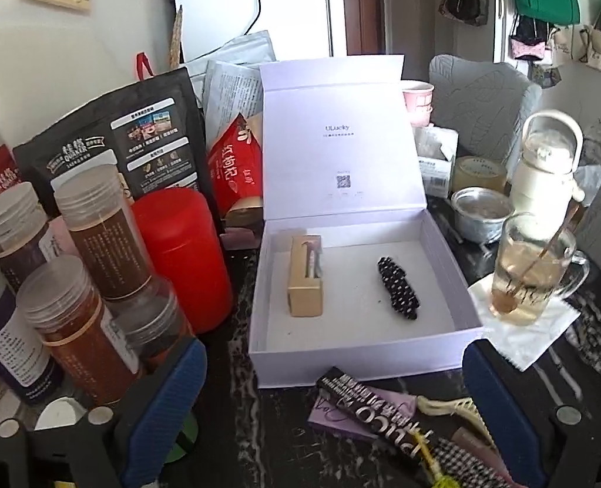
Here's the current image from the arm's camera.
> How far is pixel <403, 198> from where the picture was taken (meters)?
0.480 meters.
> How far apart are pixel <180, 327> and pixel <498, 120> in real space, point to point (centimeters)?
76.1 centimeters.
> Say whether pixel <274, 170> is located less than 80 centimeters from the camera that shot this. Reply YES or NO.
YES.
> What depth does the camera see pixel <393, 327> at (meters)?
0.387 meters.
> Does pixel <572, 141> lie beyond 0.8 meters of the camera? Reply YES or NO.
NO.
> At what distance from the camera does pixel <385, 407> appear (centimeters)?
27.7 centimeters.
